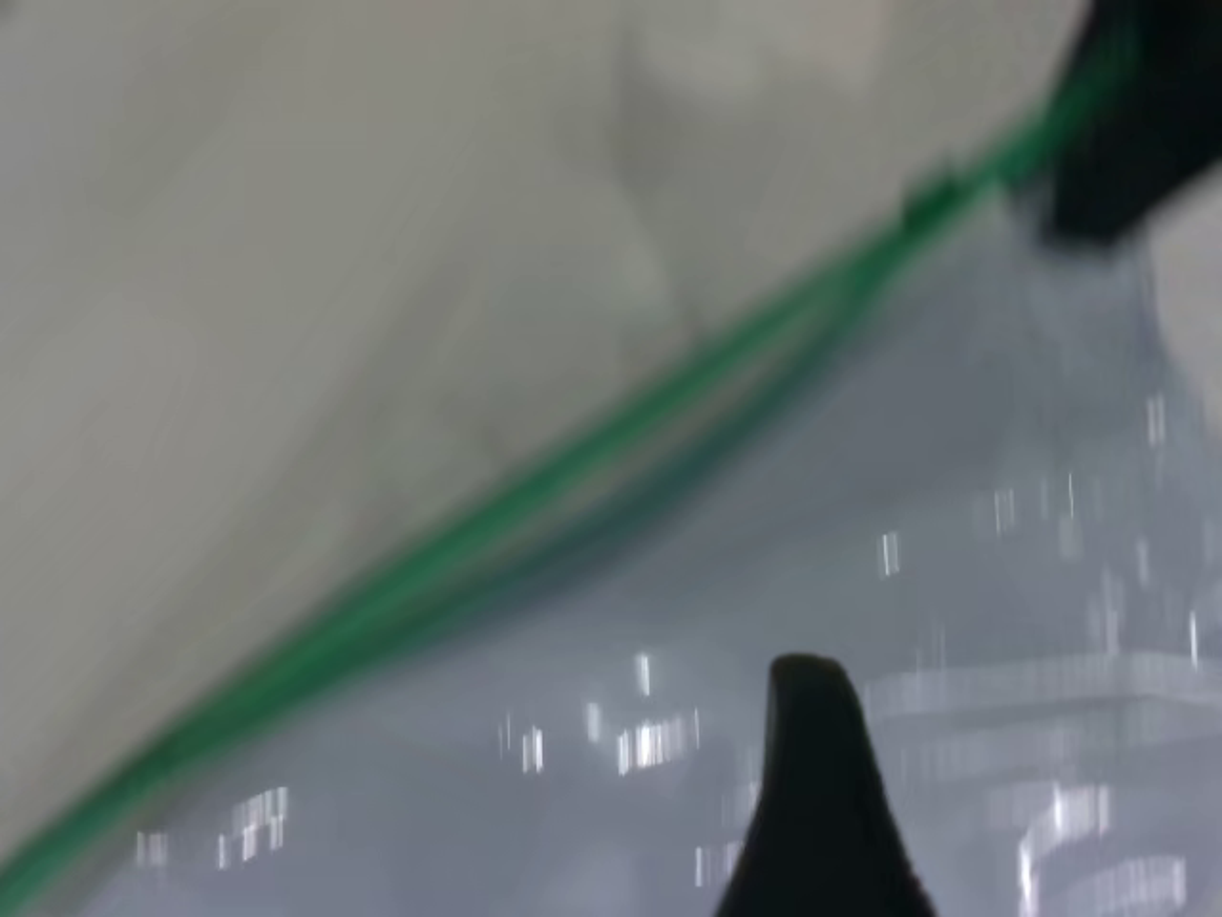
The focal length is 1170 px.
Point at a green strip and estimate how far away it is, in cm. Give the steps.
Position in the image: (409, 602)
Edge pixels: (547, 462), (605, 545)
Span in pixels = √((605 − 547)² + (545 − 462)²) = 101 px
True span ≈ 2.8 cm
Distance from the camera = focal length × true span / span in pixels = 1170 × 2.8 / 101 = 32.4 cm
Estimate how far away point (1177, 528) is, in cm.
34.6
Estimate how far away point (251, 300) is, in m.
0.32
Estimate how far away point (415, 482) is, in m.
0.31
